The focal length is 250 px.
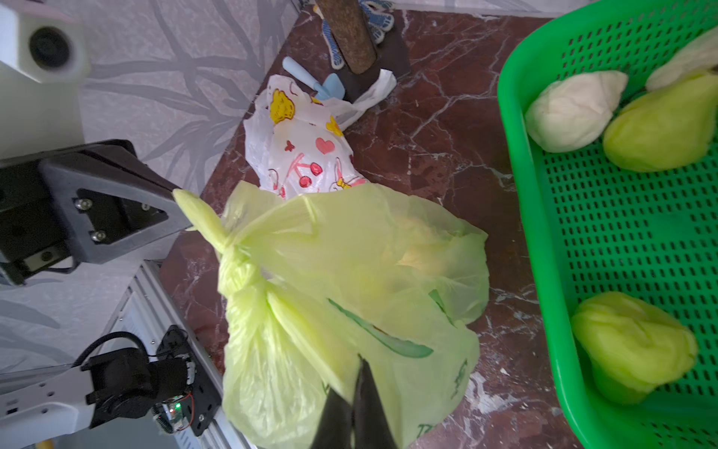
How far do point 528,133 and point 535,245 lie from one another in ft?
0.494

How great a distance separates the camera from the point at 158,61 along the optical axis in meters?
0.502

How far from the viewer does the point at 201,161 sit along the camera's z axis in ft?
2.110

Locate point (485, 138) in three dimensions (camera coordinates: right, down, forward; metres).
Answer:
(0.187, -0.113, 0.349)

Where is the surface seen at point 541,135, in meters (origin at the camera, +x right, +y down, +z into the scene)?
(0.212, -0.094, 0.280)

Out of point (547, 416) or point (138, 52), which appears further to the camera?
point (138, 52)

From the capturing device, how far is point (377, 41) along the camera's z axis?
454 millimetres

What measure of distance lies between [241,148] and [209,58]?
0.193 meters

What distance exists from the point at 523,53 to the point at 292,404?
34.6cm

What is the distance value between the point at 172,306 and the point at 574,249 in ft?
2.313

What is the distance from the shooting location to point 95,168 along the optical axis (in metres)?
0.152

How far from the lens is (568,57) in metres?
0.267

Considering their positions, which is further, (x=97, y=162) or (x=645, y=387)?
(x=645, y=387)

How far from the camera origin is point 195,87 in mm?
567

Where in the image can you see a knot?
[233, 253]

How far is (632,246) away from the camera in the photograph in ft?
0.842

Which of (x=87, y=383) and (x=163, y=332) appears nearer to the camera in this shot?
(x=87, y=383)

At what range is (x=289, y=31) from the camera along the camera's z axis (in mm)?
663
